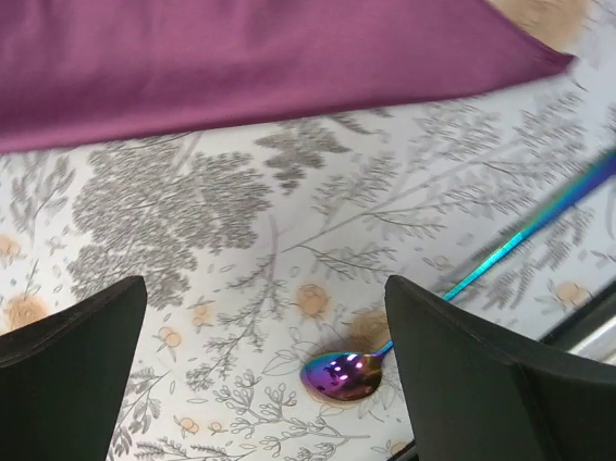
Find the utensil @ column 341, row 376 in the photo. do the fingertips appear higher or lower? In the photo, the fingertips appear higher than the utensil @ column 341, row 376.
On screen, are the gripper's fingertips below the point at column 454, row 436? No.
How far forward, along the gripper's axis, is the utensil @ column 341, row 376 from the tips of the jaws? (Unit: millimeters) Roughly 13 millimeters.
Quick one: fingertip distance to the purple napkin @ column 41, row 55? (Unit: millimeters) Estimated at 175 millimeters.
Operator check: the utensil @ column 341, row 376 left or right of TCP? Right, no doubt.
